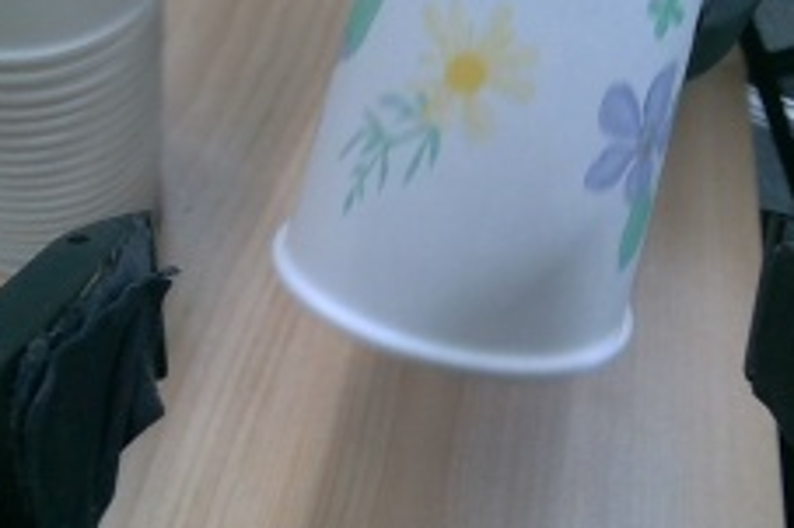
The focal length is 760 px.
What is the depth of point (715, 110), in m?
0.357
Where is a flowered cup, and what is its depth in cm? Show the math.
Location: (459, 239)
Edges: (343, 44), (670, 122)
Apparent size = √((670 − 343)² + (122 − 44)²) = 336 px
Physical size ≈ 5.4 cm
Distance = focal length × physical size / apparent size = 760 × 5.4 / 336 = 12.2 cm
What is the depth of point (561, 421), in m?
0.251
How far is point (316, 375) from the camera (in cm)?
24.0
